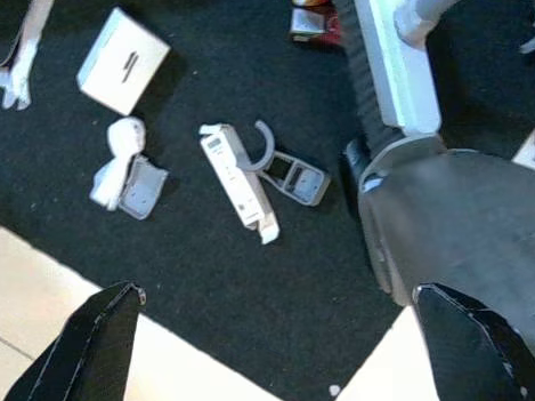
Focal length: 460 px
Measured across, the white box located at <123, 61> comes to 7.9 centimetres.
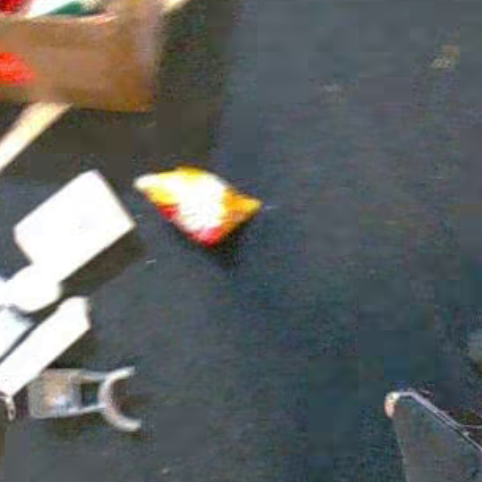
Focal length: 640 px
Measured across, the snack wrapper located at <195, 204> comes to 7.1 centimetres.
